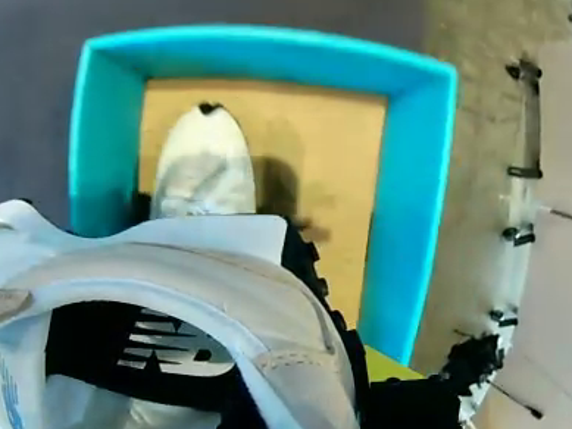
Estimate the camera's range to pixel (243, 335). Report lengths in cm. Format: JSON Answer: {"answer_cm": 7.5}
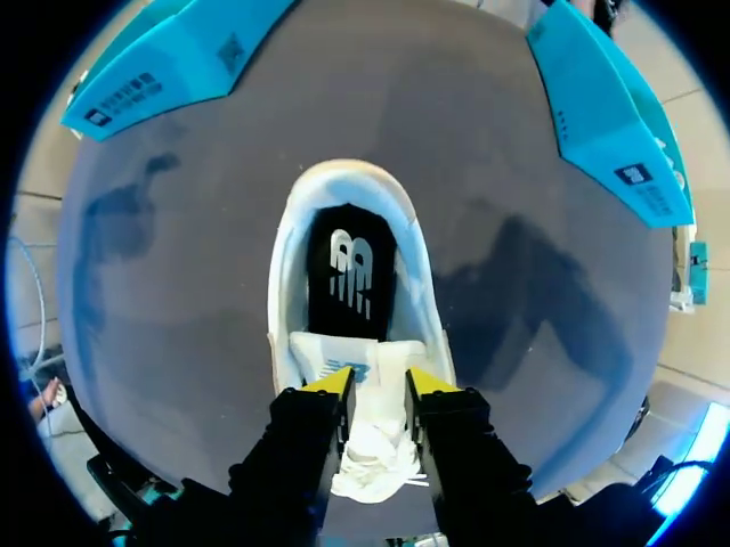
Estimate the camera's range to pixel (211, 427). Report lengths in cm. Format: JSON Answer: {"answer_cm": 19.5}
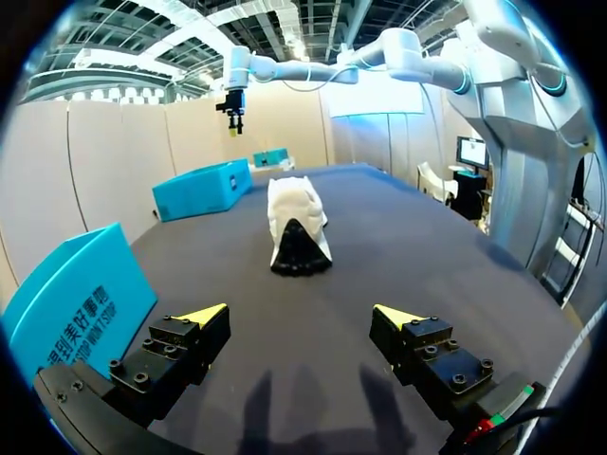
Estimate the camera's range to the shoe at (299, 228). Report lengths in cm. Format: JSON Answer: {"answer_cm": 25.8}
